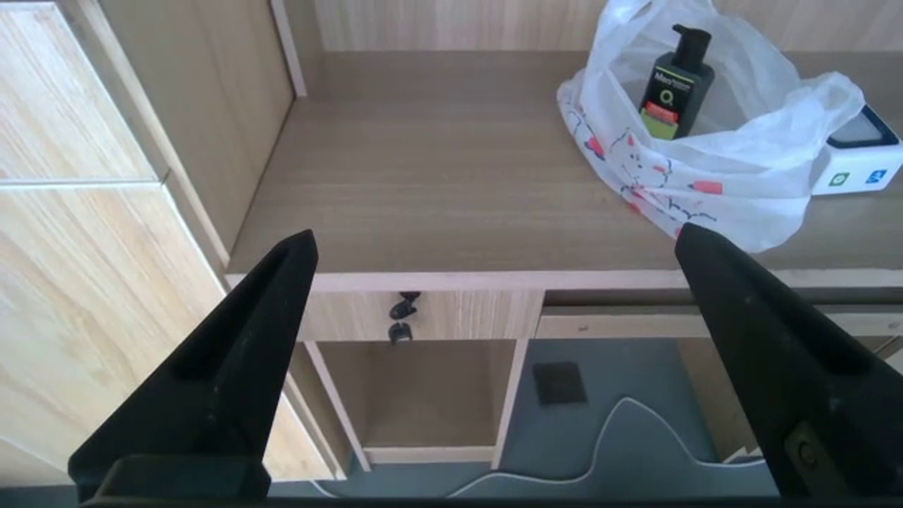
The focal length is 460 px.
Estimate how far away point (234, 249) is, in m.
0.466
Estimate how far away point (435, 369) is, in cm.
102.2
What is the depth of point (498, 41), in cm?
72.0
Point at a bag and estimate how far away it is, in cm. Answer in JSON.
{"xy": [706, 155], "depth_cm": 40.2}
